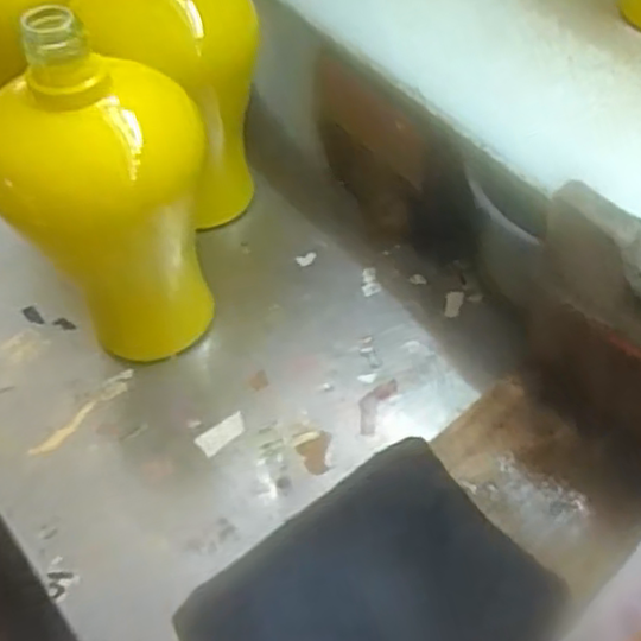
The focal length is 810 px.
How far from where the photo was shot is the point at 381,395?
493 millimetres

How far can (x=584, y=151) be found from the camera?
442 millimetres

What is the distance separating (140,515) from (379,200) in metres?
0.25

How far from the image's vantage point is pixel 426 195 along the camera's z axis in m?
0.52

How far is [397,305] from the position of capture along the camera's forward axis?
0.54 meters

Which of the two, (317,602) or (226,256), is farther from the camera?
(226,256)

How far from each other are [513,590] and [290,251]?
294mm

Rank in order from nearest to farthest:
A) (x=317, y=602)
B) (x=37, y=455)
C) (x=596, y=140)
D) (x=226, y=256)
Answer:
(x=317, y=602) < (x=596, y=140) < (x=37, y=455) < (x=226, y=256)

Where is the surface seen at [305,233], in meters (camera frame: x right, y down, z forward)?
(-0.008, -0.064, 0.587)

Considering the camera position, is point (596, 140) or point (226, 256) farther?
point (226, 256)

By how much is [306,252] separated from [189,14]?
17.6cm

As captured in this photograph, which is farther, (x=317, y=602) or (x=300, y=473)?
(x=300, y=473)

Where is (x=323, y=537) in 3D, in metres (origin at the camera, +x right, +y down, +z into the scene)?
(0.004, 0.097, 0.385)

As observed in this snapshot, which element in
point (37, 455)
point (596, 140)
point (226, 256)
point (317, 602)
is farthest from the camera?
point (226, 256)

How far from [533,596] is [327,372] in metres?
0.20

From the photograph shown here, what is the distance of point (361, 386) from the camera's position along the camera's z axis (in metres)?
0.50

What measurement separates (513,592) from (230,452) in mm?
187

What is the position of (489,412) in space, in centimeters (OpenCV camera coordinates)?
(9.7, 5.2, 45.7)

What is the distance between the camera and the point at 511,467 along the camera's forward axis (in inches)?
17.32

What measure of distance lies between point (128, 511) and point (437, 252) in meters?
0.24

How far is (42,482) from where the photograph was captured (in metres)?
0.48

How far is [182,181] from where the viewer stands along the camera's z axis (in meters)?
0.43

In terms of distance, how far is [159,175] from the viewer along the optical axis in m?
0.42
